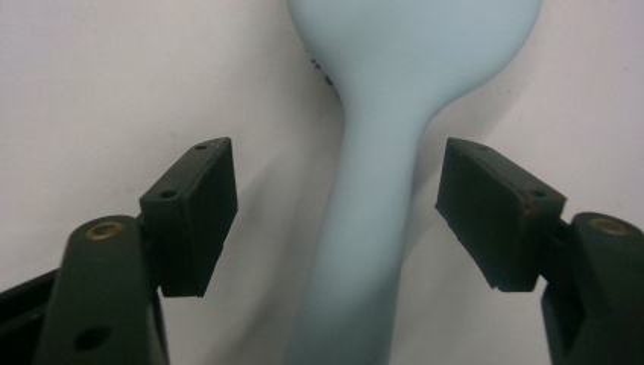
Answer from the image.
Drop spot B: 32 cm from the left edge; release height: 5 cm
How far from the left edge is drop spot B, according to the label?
Drop spot B is 32 cm from the left edge.
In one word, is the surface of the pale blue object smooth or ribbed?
Smooth
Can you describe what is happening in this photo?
A pale blue object with a long narrow part and a wider rounded end lies on a whitish surface. Two dark gripper fingers are open on either side of its narrow part, without touching it.
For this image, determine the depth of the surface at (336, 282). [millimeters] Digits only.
83
